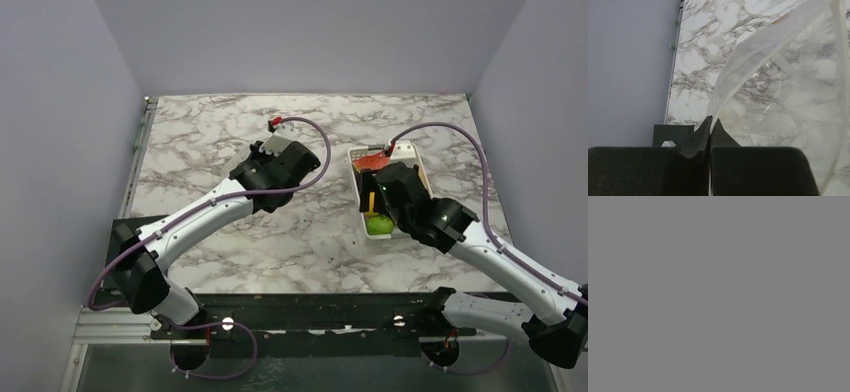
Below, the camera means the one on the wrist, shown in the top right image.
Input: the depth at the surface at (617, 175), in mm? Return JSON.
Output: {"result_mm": 30}
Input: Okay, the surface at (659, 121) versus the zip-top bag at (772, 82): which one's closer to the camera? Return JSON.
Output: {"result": "zip-top bag at (772, 82)"}
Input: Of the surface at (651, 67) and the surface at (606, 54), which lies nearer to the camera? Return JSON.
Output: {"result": "surface at (606, 54)"}
